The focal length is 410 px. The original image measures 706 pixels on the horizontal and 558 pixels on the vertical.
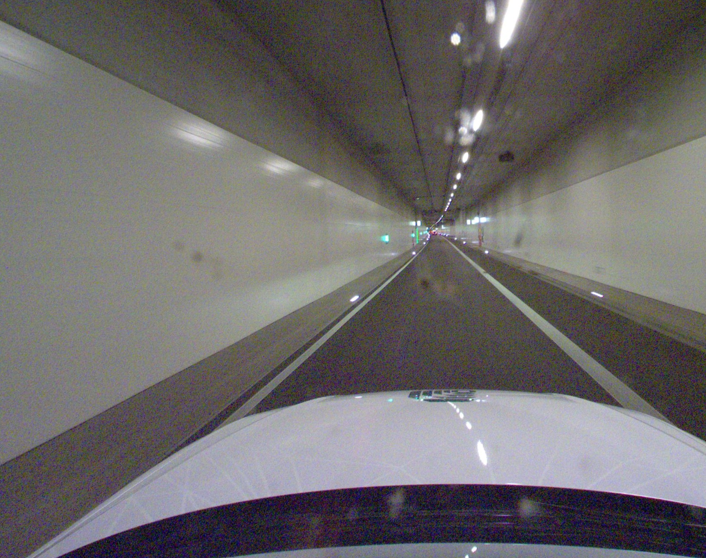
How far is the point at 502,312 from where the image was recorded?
7.40m

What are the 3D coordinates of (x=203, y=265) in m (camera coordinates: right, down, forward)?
(-1.79, -0.20, 5.69)

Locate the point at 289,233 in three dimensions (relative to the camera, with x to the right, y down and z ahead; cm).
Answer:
(-118, -91, 854)

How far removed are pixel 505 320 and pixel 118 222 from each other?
5532 mm

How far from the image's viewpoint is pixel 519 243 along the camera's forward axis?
2205cm

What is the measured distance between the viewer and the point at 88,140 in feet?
13.1

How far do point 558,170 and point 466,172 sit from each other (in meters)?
8.45

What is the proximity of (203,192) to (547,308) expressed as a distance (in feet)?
20.4

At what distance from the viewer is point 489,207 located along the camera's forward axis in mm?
34231

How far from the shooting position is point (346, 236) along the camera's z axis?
13394 mm

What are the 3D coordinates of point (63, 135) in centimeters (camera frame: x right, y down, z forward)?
(-226, -115, 375)

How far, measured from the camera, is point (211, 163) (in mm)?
5835

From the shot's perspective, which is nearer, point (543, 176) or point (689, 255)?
point (689, 255)

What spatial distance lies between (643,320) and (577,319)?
1048 mm

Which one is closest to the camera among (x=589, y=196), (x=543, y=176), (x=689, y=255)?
(x=689, y=255)

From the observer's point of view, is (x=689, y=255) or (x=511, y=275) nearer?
(x=689, y=255)

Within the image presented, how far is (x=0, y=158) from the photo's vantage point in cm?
331

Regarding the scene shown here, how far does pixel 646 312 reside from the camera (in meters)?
6.54

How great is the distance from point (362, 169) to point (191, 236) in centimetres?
1171

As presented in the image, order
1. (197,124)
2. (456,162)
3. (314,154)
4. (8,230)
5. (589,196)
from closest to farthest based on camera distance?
(8,230)
(197,124)
(314,154)
(589,196)
(456,162)

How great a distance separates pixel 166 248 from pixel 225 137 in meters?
2.03

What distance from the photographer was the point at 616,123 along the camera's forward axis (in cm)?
874

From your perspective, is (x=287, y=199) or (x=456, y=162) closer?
(x=287, y=199)
